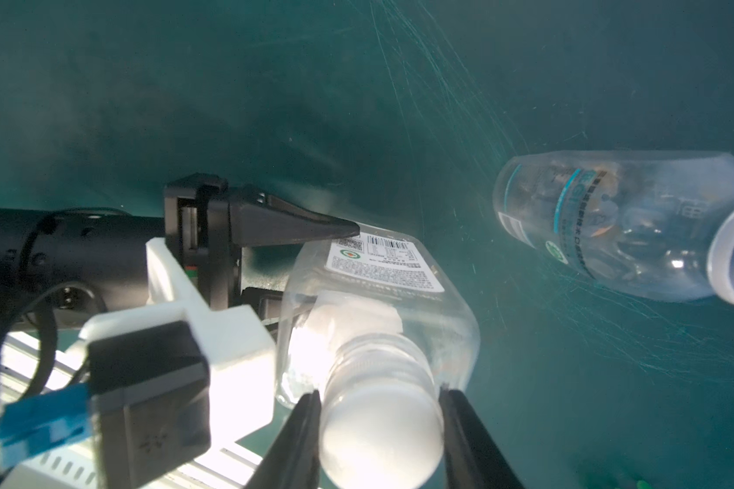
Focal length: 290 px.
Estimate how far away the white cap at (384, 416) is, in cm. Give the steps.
Physical span ≈ 3.4 cm
Edge pixels: (321, 419), (441, 415)
Span in the image = √((441 − 321)² + (419 − 415)²) = 120 px
Distance = focal length × physical span ÷ span in the image = 290 × 3.4 ÷ 120 = 8.2 cm
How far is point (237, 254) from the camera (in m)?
0.17
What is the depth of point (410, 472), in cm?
8.4
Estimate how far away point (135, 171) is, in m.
0.23
